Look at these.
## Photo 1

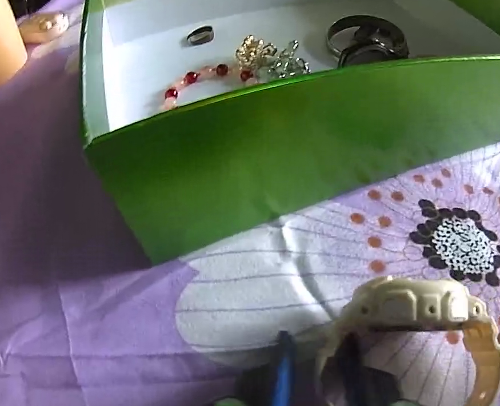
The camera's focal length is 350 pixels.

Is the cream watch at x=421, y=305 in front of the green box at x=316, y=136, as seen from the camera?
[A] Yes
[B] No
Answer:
A
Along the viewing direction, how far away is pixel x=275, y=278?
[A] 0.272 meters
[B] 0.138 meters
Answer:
B
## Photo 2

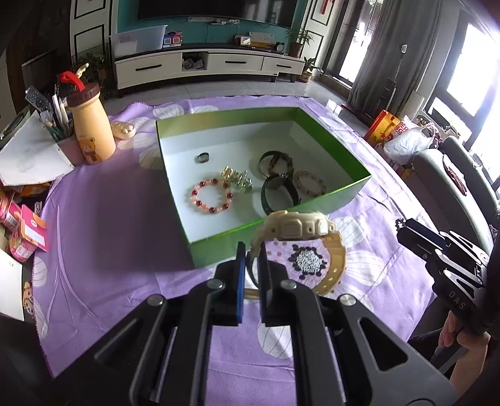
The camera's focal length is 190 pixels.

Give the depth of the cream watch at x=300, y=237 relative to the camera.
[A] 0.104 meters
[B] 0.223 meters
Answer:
A
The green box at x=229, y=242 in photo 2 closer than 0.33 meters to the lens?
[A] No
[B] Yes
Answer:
B
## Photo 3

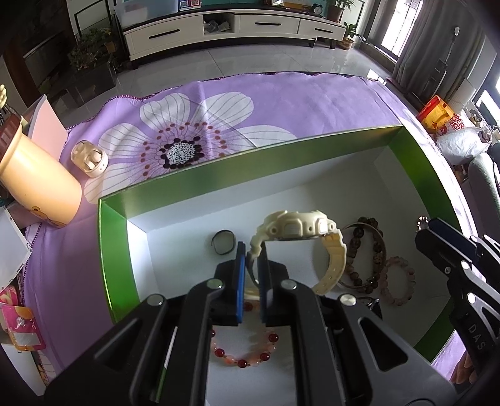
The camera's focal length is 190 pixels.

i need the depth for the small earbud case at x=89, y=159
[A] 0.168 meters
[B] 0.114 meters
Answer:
A
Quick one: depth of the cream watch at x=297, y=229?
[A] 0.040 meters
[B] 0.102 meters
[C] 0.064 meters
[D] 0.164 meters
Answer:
B
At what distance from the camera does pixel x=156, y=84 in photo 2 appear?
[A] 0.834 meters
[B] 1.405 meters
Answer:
B
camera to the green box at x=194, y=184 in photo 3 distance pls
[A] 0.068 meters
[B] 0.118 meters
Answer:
B
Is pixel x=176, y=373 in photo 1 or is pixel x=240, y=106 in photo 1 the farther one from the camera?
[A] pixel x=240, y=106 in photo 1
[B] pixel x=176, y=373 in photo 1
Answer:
B
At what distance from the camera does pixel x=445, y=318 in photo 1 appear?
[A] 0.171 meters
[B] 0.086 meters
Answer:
B
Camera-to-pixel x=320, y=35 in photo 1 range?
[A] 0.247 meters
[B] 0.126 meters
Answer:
A
